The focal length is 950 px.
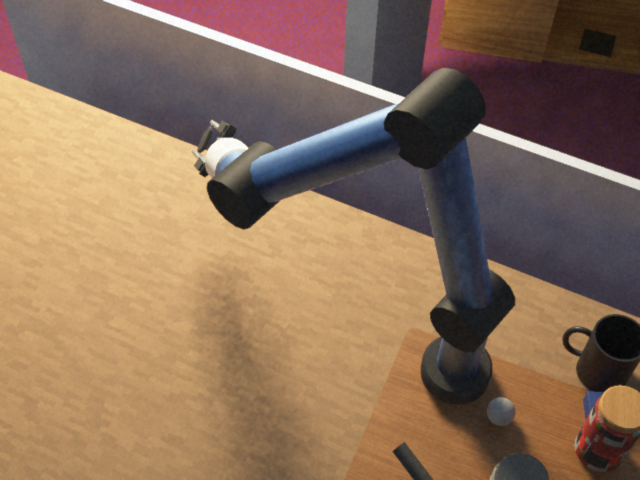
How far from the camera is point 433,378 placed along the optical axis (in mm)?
1466

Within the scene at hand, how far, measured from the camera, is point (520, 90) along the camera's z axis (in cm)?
283.3

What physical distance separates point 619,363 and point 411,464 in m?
0.359

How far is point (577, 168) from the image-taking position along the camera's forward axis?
1590 mm

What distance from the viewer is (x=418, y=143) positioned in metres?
1.110

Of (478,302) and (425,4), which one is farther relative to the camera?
(425,4)

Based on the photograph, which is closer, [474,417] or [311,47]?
[474,417]

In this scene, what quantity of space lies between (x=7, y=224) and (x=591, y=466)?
3.435ft

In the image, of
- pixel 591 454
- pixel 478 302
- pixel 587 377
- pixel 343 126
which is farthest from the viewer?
pixel 587 377

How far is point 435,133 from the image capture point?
3.546ft

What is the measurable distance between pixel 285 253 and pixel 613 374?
57.0 cm

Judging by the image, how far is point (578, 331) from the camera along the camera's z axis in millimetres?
1454

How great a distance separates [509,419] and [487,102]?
5.054 feet

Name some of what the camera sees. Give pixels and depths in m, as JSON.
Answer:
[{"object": "ball", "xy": [501, 411], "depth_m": 1.429}, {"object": "mug", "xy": [614, 342], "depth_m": 1.507}]

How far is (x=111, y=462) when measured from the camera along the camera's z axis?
1417 millimetres

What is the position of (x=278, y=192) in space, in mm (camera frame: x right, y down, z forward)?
(-55, -62, 1254)

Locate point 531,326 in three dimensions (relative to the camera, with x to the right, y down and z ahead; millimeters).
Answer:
(346, 142, 1563)

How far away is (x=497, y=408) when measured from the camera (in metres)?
1.432
